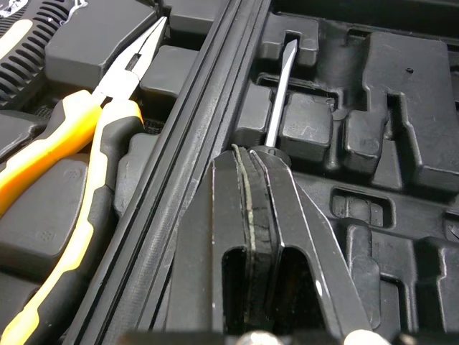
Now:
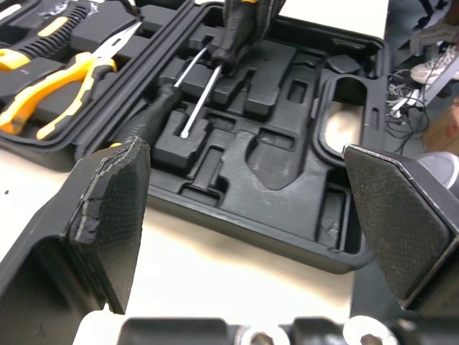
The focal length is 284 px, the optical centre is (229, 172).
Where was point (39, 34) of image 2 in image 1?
out of view
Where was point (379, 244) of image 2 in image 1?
on the gripper
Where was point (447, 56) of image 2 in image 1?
out of view
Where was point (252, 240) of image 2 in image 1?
out of view
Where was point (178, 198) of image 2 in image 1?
out of view
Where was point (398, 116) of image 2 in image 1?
hidden
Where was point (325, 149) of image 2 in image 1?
out of view
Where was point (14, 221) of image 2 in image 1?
out of view
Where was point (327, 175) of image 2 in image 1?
out of view
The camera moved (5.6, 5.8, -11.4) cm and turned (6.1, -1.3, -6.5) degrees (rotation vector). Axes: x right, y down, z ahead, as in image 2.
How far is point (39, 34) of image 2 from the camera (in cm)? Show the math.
In image 1: out of view, so can't triangulate
Estimated depth ≈ 24.6 cm
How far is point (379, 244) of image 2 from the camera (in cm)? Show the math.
In image 1: it moves with the camera, so can't triangulate
Estimated depth ≈ 8.0 cm
